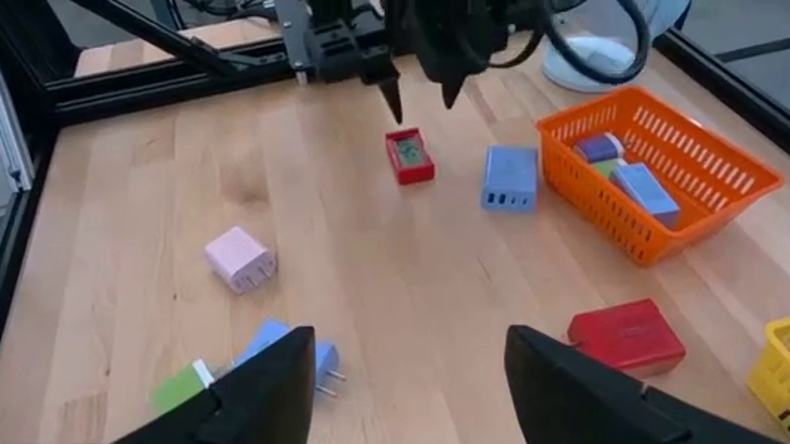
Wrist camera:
Question: Left or right of the gripper: the blue block at column 510, row 188?
1: left
2: right
Answer: 2: right

Question: Is the small red clock at column 413, row 169 inside 190 mm of the manipulator's finger tips?
1: Yes
2: No
Answer: 2: No

Question: How far are you from the orange bin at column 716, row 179? Measure from the fingertips.
1: 584 mm
2: 403 mm
Answer: 2: 403 mm

Question: How much more forward travel do the fingers need to be level with the blue block at column 510, row 188?
1: 313 mm
2: 79 mm
3: 157 mm
4: 39 mm
Answer: 1: 313 mm

Question: if the hand moves 80 mm straight ahead, does it still fall short of the red block at column 622, row 334
1: Yes
2: No
Answer: 1: Yes

